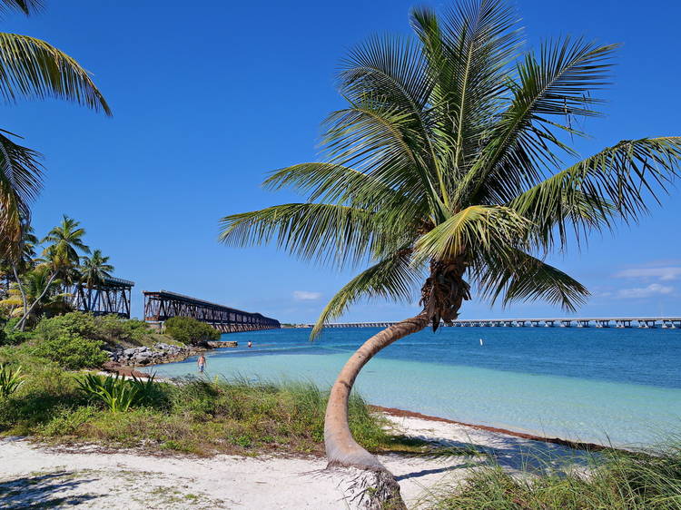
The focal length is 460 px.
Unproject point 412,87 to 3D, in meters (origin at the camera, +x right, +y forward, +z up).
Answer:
(1.03, 6.65, 2.40)

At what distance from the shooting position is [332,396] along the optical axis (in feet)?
19.4

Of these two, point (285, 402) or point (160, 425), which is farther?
point (285, 402)

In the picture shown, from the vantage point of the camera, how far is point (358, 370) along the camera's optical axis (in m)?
6.14

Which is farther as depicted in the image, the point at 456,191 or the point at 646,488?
the point at 456,191

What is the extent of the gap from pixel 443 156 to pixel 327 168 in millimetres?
1706

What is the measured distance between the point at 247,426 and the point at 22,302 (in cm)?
3660

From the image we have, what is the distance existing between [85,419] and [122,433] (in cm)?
115

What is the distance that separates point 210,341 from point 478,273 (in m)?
65.6

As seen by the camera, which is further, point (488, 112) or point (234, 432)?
point (234, 432)

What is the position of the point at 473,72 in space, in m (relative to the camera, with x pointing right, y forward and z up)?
(1.89, 6.60, 2.60)

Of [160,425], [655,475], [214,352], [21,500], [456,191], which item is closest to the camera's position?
[655,475]

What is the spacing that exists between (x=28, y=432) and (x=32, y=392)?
2.61 meters

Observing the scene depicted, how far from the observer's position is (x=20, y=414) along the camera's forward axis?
870cm

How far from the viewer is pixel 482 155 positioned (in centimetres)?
633

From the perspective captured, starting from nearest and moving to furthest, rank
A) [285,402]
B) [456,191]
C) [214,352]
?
1. [456,191]
2. [285,402]
3. [214,352]

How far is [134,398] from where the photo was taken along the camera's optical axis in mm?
9617

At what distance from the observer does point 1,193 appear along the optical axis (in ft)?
22.4

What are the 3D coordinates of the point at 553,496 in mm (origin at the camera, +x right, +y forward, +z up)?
(1791, 3906, -2035)

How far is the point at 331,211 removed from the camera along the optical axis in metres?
7.33

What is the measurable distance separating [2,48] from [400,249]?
6.41 meters

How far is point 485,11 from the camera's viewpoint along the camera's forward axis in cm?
642

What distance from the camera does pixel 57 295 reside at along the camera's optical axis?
39.4 meters
